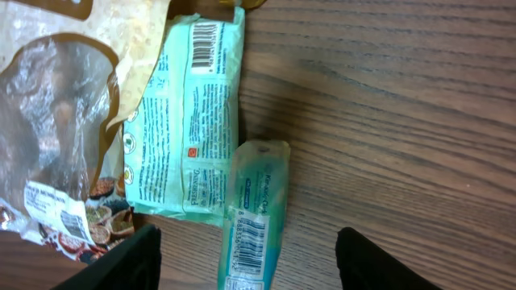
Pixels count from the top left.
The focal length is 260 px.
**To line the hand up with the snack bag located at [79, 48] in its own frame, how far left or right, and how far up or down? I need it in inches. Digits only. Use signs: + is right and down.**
-4.0, -2.3

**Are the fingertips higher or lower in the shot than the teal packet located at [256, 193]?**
lower

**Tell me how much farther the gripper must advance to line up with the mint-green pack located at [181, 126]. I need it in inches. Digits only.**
2.8

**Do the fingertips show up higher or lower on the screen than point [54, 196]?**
lower

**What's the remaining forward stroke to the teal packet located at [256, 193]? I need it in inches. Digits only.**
1.0

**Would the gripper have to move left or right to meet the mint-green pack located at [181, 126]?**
left

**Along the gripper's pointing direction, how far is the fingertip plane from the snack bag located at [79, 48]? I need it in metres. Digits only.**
0.084

